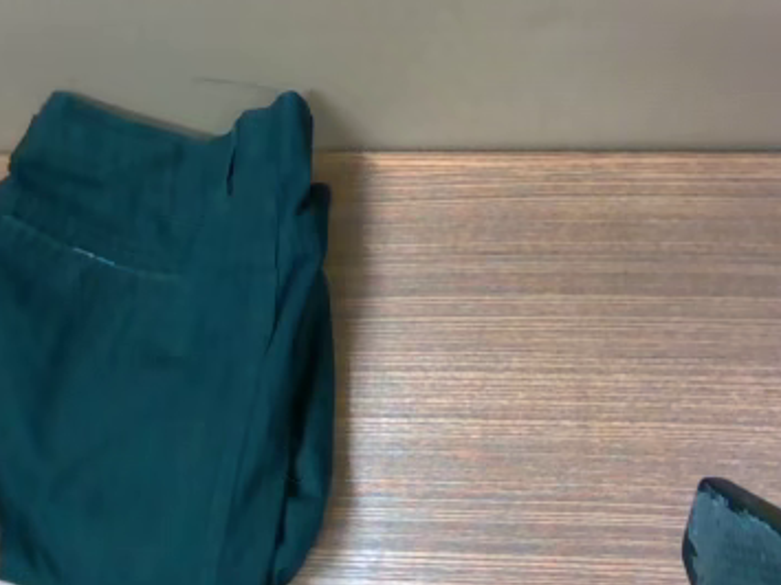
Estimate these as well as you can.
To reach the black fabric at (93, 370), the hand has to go left.
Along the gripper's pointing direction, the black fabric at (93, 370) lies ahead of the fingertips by 25.9 centimetres.
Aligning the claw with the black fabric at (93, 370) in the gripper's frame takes 14.1 centimetres to the left and 15.8 centimetres down.
